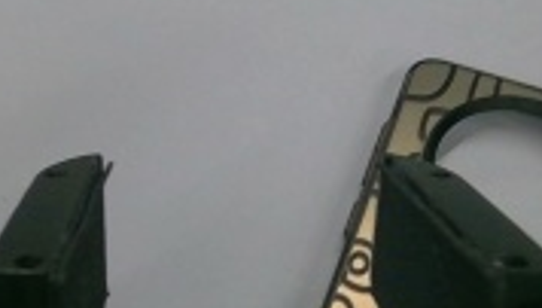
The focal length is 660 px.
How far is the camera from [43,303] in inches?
2.69

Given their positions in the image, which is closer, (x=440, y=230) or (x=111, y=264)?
(x=440, y=230)

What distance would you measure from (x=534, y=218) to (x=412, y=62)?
0.06 meters

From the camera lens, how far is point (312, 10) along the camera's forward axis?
0.24 meters

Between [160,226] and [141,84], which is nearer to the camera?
[160,226]

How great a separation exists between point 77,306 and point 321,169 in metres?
0.13

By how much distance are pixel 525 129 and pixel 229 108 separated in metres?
0.09

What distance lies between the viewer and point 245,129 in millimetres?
207

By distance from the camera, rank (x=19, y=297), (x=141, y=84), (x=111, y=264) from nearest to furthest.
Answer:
(x=19, y=297), (x=111, y=264), (x=141, y=84)

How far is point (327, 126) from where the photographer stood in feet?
0.69

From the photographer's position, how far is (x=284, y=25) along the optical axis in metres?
0.23

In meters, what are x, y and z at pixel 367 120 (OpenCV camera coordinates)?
(0.029, -0.010, 0.212)

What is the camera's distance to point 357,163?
203 millimetres

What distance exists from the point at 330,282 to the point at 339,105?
0.06 meters

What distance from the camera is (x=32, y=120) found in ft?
0.67

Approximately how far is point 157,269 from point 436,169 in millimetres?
99

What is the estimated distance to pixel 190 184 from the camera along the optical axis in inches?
7.66

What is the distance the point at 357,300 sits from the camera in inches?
6.65

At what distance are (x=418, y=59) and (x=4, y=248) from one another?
180 mm

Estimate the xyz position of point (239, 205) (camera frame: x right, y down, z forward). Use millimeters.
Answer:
(-10, 15, 192)

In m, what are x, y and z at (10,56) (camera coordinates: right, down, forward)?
(-0.089, -0.034, 0.217)

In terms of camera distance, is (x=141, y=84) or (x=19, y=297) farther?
(x=141, y=84)

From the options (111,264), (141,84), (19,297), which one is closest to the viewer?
(19,297)
